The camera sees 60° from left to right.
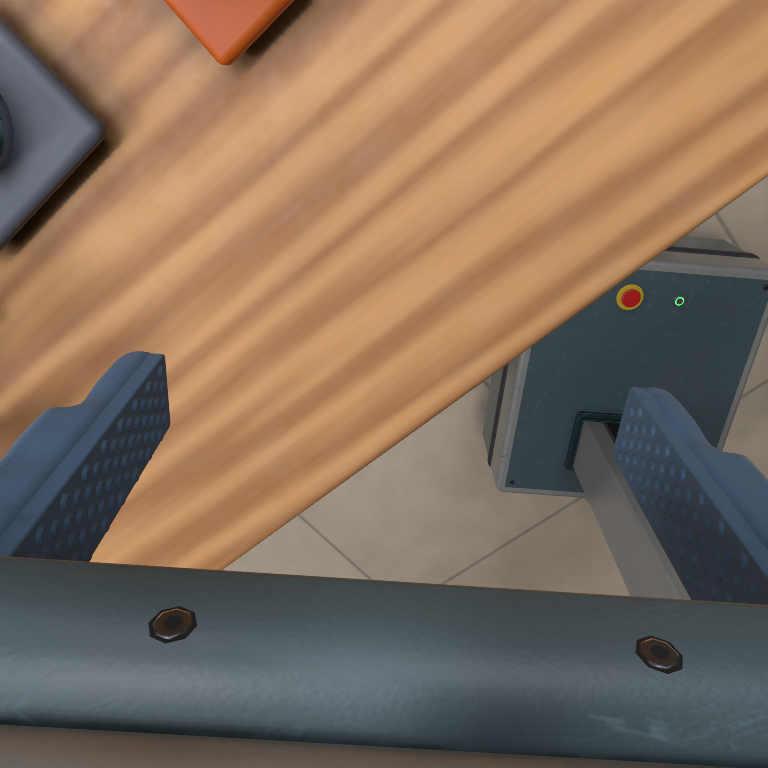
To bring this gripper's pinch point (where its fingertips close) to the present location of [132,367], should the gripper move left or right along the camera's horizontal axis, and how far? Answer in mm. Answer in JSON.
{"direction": "left", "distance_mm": 59}

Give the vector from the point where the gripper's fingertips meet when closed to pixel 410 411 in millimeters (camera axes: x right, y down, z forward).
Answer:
(24, 23, 521)

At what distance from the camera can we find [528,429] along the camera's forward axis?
1314mm

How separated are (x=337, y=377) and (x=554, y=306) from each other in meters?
0.222

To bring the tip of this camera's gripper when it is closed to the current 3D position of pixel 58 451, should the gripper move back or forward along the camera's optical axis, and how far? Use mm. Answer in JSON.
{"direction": "back", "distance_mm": 47}

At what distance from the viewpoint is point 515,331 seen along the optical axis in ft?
2.117

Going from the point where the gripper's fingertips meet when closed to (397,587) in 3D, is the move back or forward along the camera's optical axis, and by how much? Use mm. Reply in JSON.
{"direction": "back", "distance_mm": 88}

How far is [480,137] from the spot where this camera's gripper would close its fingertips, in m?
0.464

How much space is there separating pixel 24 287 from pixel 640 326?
1000 millimetres

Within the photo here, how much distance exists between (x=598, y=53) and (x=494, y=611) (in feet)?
1.879

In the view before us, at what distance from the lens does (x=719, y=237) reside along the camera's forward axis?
4.605ft

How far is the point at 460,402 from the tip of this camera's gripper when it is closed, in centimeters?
143.1

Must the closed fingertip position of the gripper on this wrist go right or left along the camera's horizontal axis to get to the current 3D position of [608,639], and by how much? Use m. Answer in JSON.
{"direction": "right", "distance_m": 0.021}

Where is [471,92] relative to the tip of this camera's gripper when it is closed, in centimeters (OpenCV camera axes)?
(7.0, -24.7, 38.8)

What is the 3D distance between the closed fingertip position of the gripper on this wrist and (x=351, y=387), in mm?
511

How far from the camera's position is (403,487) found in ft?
5.551

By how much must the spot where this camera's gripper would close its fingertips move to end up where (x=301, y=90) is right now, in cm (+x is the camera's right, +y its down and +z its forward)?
(-7.1, -24.9, 38.9)

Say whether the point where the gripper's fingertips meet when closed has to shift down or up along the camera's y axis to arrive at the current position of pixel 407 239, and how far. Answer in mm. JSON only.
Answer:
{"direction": "up", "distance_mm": 137}

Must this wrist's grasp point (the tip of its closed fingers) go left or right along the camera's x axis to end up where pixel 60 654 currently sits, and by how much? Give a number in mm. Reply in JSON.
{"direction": "left", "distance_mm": 34}

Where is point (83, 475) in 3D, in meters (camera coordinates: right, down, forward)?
(-0.052, 0.016, 0.116)
